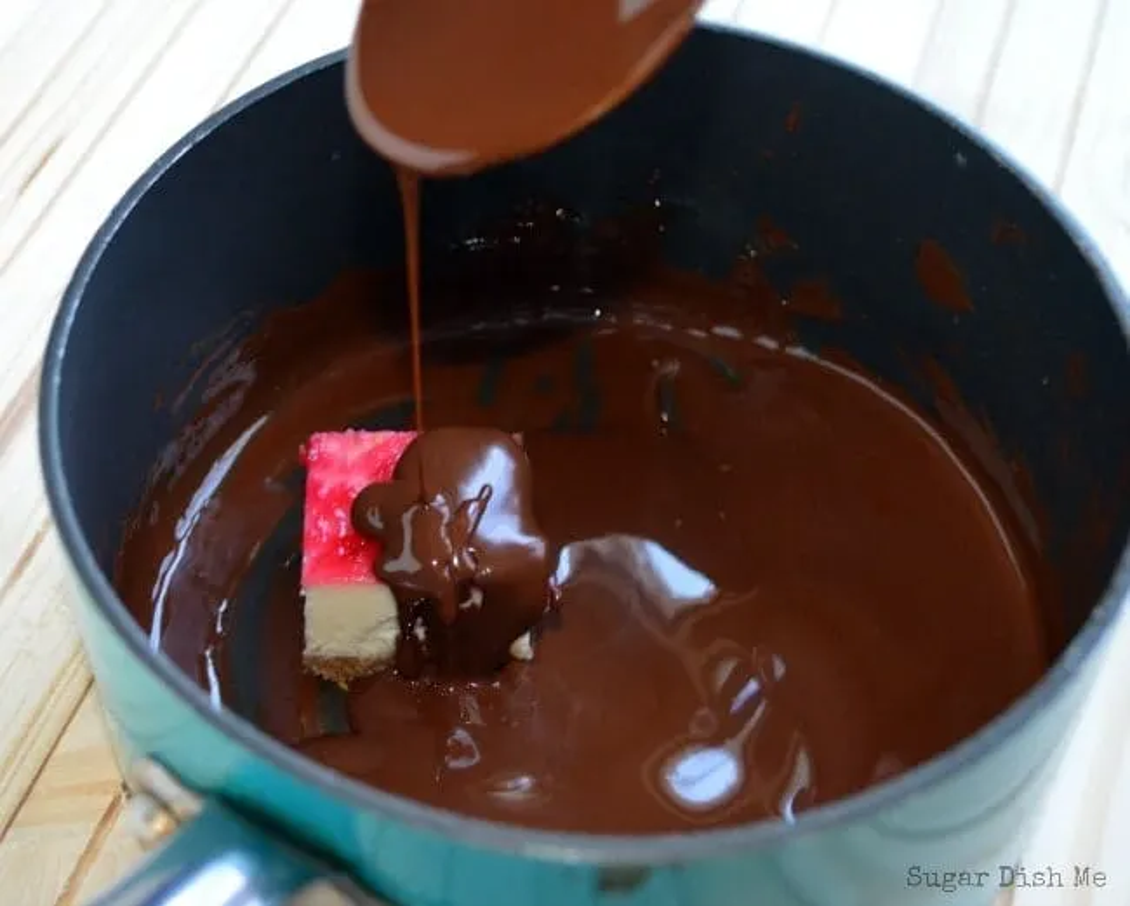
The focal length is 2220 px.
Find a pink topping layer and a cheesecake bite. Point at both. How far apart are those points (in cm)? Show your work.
Pink topping layer: at (336, 501), depth ≈ 36.6 cm
Cheesecake bite: at (421, 553), depth ≈ 35.5 cm
Difference in the image plane ≈ 1.7 cm
Depth difference = 36.6 − 35.5 = 1.1 cm
Distance = √(difference in the image plane² + depth difference²) = √(1.7² + 1.1²) = 2.0 cm
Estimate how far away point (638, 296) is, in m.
0.420
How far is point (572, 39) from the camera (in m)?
0.330
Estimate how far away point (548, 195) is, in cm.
40.2
